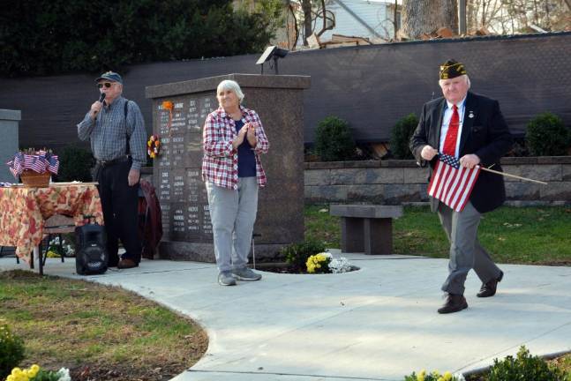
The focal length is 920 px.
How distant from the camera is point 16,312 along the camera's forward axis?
7574mm

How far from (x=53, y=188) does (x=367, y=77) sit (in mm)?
6593

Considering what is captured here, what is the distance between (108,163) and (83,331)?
3.60 meters

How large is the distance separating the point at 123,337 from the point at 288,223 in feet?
13.4

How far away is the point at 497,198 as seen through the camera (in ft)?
22.5

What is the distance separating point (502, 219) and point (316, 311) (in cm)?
635

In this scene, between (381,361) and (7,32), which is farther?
(7,32)

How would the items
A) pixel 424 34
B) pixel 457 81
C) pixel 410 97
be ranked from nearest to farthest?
pixel 457 81 < pixel 410 97 < pixel 424 34

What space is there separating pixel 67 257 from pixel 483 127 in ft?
21.6

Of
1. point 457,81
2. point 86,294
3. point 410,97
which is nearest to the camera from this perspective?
point 457,81

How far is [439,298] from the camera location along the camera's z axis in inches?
292

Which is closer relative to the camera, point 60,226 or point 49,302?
point 49,302

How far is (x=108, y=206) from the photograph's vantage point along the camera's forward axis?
33.7 ft

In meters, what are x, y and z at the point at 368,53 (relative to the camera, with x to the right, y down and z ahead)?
(1.33, -2.19, 14.77)

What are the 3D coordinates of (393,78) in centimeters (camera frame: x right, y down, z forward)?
(170, -177, 1458)

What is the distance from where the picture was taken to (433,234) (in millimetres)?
12109

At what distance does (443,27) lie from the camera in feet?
57.5

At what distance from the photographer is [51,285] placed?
9000 mm

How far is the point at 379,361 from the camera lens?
5434mm

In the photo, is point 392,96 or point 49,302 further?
point 392,96

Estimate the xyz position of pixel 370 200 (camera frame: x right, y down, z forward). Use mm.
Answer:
(1330, 159, 14516)

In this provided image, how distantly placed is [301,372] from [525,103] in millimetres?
9481

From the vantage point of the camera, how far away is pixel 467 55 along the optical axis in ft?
46.0
